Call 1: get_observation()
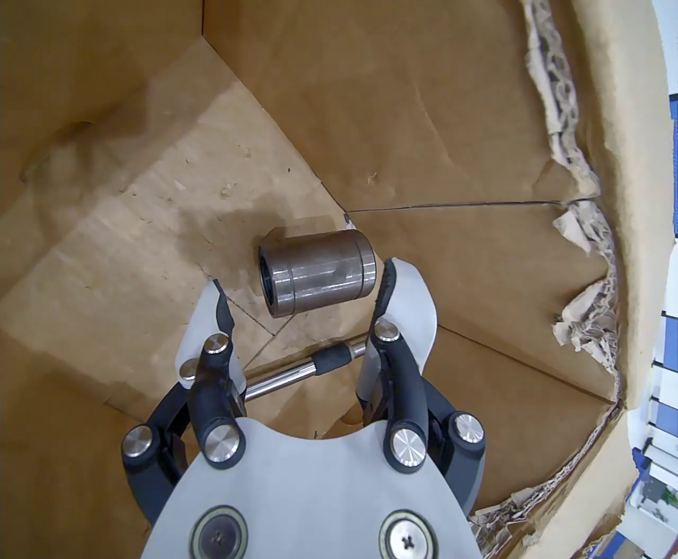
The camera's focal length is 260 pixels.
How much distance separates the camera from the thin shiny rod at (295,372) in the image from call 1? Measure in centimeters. 19.7 centimeters
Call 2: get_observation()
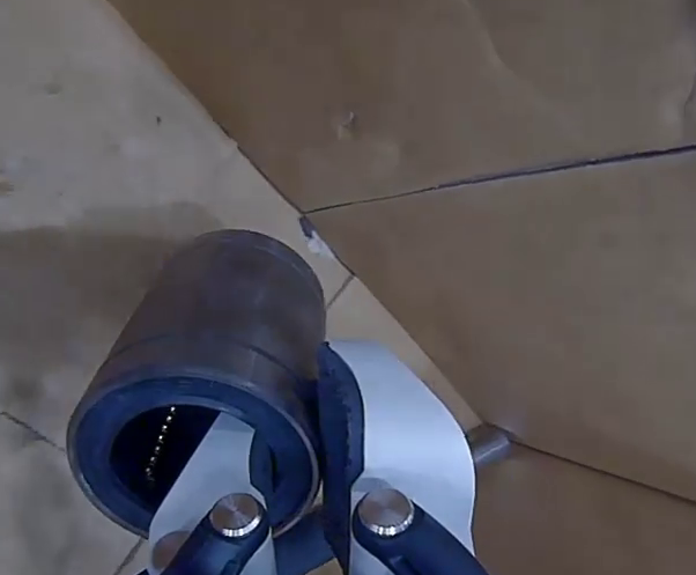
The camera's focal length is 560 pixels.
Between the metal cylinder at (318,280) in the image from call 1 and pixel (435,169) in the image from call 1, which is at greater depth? the metal cylinder at (318,280) in the image from call 1
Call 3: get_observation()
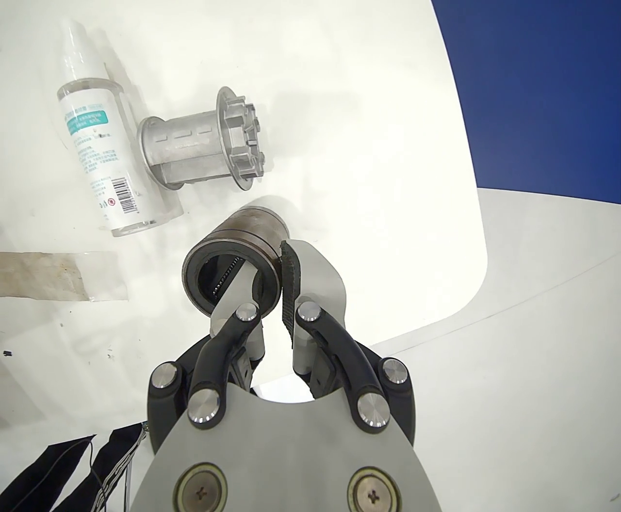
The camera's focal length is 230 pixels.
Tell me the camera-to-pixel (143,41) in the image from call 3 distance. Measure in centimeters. 15.3 centimeters
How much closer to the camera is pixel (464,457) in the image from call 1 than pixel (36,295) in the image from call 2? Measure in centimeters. 9.2 centimeters
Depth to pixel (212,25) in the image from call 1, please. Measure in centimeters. 13.0 centimeters
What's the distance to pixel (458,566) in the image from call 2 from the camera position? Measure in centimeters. 7.5 centimeters
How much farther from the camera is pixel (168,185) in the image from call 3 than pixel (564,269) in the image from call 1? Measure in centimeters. 6.0 centimeters
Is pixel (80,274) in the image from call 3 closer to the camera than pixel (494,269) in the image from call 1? no
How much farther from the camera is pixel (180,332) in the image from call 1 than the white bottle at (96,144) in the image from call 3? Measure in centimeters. 3.8 centimeters
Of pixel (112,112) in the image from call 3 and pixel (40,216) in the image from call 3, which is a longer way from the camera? pixel (40,216) in the image from call 3
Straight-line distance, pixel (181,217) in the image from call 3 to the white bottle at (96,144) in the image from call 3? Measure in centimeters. 7.1 centimeters
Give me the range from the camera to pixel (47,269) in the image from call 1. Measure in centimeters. 13.7 centimeters
